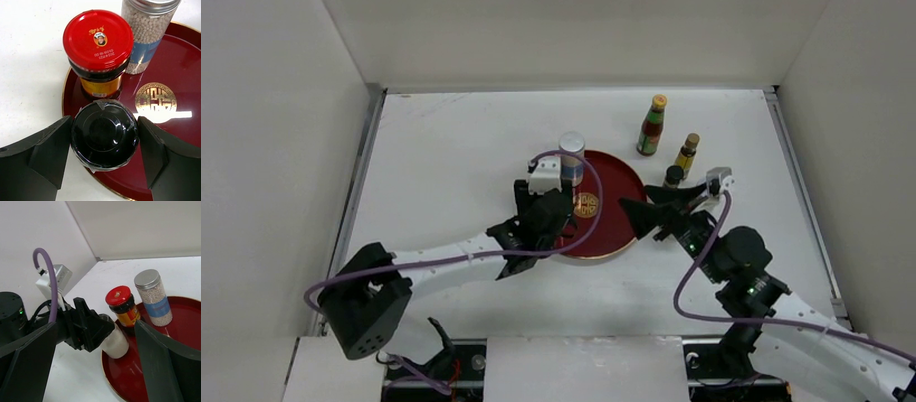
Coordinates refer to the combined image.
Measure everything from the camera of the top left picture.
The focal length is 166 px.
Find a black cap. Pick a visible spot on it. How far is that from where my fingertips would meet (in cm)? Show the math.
Where the fingertips would meet: at (104, 120), depth ≈ 14.9 cm
Black cap: at (104, 129), depth ≈ 12.5 cm
Forward = object depth - fingertip depth = 12.5 - 14.9 = -2.4 cm
Right of the fingertips ≈ 0.1 cm
Down from the fingertips ≈ 0.4 cm
Total distance = √(forward² + right² + down²) = √((-2.4)² + 0.1² + 0.4²) = 2.4 cm
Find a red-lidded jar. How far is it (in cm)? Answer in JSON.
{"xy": [98, 40], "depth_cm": 15.1}
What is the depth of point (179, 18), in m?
0.33
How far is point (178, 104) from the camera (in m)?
0.28
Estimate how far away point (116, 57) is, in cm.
14.6
